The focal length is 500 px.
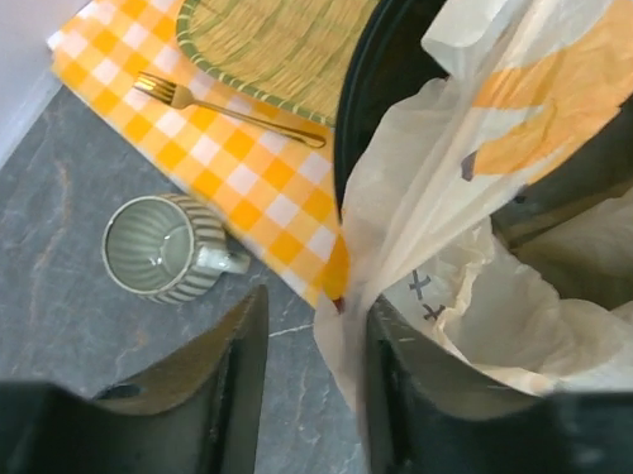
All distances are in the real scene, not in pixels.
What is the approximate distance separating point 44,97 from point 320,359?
0.430 m

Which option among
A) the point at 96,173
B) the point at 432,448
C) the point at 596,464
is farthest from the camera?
the point at 96,173

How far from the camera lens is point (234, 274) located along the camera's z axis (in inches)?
18.85

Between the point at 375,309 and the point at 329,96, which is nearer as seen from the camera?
the point at 375,309

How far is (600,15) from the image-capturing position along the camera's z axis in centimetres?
11.8

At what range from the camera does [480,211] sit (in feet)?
0.412

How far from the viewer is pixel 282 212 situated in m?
0.471

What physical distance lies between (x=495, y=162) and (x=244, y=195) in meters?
0.377

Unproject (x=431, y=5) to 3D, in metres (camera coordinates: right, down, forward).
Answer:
(0.048, -0.097, 0.206)

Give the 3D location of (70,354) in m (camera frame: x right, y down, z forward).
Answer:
(-0.253, 0.121, 0.508)

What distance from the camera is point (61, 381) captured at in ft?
1.658

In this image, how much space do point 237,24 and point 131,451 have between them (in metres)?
0.516

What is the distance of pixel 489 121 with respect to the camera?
0.122 metres

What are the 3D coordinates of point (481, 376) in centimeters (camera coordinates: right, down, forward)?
(2.8, 2.3, 8.3)

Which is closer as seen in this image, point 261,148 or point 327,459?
point 327,459

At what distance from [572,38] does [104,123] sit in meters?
0.516

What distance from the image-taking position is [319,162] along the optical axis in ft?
1.543

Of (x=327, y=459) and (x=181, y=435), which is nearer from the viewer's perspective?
(x=181, y=435)

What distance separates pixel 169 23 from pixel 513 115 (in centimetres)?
50.0

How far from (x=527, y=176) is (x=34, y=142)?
0.578m

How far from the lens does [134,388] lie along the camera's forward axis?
77 millimetres

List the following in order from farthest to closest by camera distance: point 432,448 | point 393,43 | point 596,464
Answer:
point 393,43 > point 432,448 > point 596,464

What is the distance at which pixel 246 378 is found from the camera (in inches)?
4.48
